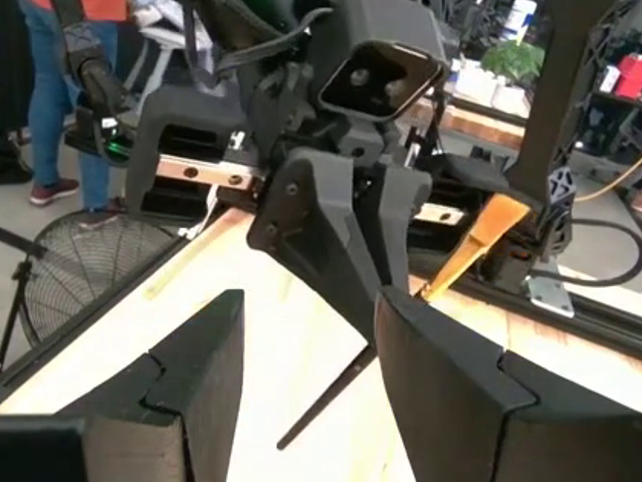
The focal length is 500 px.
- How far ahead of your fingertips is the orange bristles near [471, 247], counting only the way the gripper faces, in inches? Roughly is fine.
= 6
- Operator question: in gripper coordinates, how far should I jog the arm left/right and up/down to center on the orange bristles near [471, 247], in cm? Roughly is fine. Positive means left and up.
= -9, -5
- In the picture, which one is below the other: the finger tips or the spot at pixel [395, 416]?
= the spot at pixel [395, 416]
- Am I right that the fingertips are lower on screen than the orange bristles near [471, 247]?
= yes
